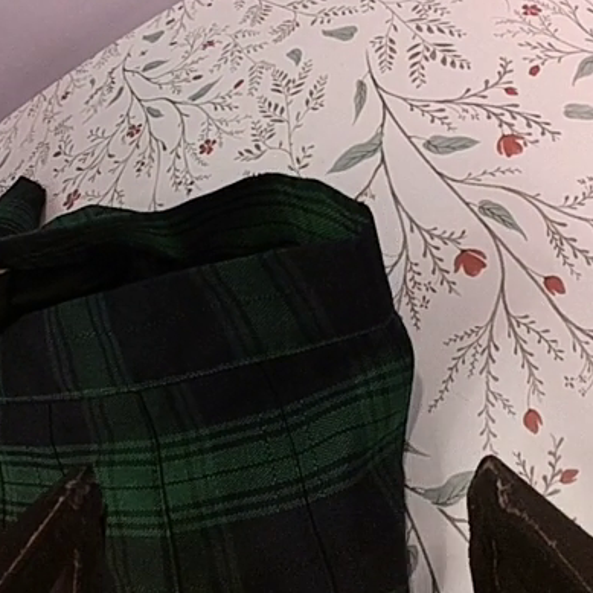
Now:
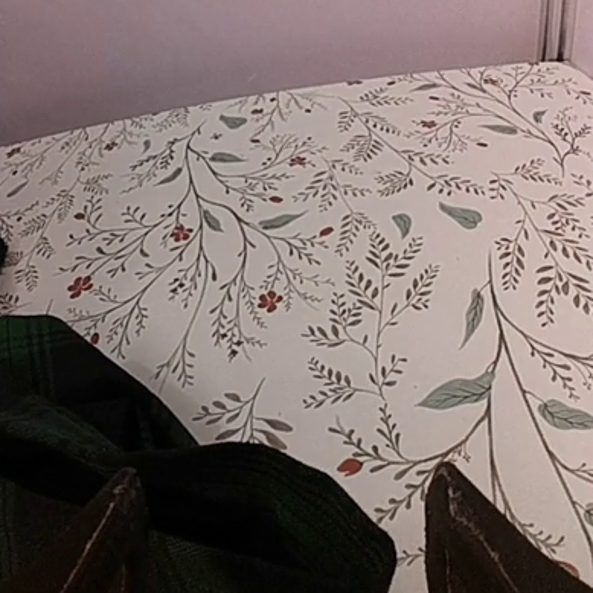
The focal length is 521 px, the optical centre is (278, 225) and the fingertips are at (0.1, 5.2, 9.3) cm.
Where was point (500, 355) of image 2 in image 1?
[386, 118]
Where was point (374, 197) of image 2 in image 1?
[270, 46]
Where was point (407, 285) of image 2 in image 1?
[305, 96]
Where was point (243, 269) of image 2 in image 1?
[183, 134]
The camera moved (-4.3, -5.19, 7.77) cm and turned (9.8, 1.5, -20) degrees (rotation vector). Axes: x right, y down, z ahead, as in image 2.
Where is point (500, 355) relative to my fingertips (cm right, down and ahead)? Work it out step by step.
Same point in image 1: (386, 118)
Lens distortion: too large to triangulate
Depth by eye: about 23.4 cm
Right of the camera: about 10.9 cm
Down from the camera: about 6.4 cm
Offset = (right, down, depth) - fingertips = (10.9, 6.4, 23.4) - (0.1, 5.2, 9.3) = (10.8, 1.2, 14.1) cm
Between the fingers? no
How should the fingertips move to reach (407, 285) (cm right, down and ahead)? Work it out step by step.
Same point in image 1: (305, 96)
Lens distortion: small
Corrected for the turn = (305, 96) rotated by (-9.8, -1.5, 20) degrees = (317, 200)
Shift in x = 317 - 407 = -90 px
Pixels from centre = 317 - 278 = 39 px
Depth = (focal length * move right - pixels from centre * move ahead) / shift = (521 * (-4.3) - 39 * 7.77) / (-90) = (-2240.3 - 303.03) / (-90) = -2543.33 / (-90) = 28.3 cm
Right of the camera: about 7.2 cm
Down from the camera: about 3.3 cm
Offset = (right, down, depth) - fingertips = (7.2, 3.3, 28.3) - (0.1, 5.2, 9.3) = (7.1, -1.9, 19.0) cm
Between the fingers? no
